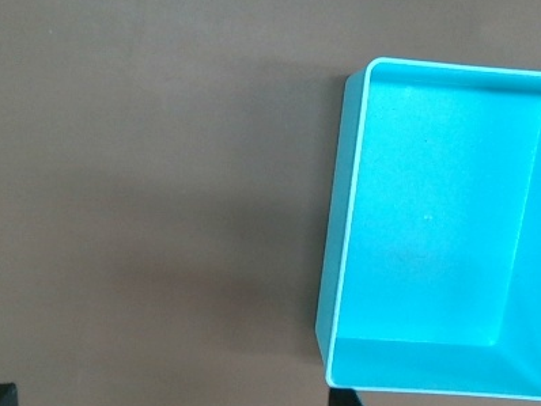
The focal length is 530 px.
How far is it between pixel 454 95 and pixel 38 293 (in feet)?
1.662

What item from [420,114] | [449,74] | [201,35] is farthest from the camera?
[420,114]

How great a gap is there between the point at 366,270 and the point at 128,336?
282mm

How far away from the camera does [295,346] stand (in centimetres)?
61.7

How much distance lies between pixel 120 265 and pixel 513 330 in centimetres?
44.7

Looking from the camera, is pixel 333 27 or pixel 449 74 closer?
pixel 449 74

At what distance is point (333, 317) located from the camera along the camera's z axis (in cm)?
51.1

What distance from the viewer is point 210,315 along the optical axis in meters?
0.599

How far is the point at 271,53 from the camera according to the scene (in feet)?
1.820

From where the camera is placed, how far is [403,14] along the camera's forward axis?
1.851ft

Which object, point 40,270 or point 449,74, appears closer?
point 449,74

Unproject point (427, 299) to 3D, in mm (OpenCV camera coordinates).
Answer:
(178, 111, 621)

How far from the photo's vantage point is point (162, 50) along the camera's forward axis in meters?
0.541

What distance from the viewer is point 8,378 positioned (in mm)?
585

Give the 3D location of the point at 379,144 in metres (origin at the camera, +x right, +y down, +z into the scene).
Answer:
(0.116, -0.063, 0.584)

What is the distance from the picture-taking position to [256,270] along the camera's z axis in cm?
59.5

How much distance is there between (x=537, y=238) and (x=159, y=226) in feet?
1.333

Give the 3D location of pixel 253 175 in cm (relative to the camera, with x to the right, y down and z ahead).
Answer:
(-2.0, -2.9, 57.5)

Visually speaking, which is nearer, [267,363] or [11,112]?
[11,112]

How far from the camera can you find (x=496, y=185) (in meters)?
0.608

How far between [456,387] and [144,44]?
0.469 metres

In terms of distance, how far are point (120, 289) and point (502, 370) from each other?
0.426 meters

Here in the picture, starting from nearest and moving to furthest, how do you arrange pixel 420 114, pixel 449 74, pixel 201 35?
pixel 449 74
pixel 201 35
pixel 420 114
